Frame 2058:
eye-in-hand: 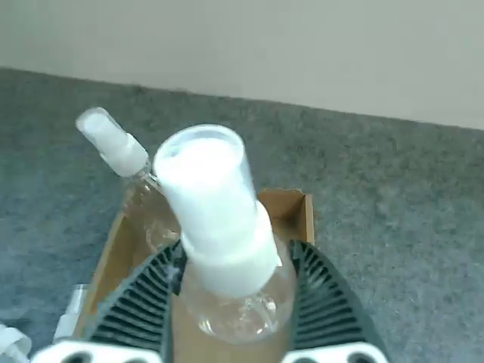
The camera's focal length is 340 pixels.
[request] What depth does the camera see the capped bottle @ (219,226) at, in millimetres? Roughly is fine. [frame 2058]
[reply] 92
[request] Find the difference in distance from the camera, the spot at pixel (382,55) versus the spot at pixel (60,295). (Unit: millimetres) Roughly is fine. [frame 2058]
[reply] 60
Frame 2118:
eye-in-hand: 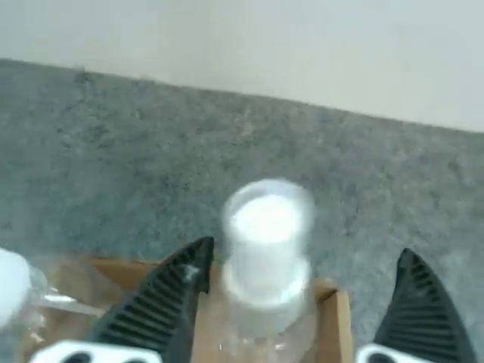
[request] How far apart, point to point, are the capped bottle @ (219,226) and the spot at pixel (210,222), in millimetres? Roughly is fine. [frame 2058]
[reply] 3
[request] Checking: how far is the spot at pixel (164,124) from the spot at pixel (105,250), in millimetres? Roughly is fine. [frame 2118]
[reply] 107
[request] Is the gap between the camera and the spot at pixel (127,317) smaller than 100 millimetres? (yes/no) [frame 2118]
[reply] Yes.
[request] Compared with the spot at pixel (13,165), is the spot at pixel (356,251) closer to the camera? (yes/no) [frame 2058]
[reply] Yes.
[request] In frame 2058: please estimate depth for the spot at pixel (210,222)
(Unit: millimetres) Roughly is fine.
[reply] 91
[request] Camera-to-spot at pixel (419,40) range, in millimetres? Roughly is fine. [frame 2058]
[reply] 318
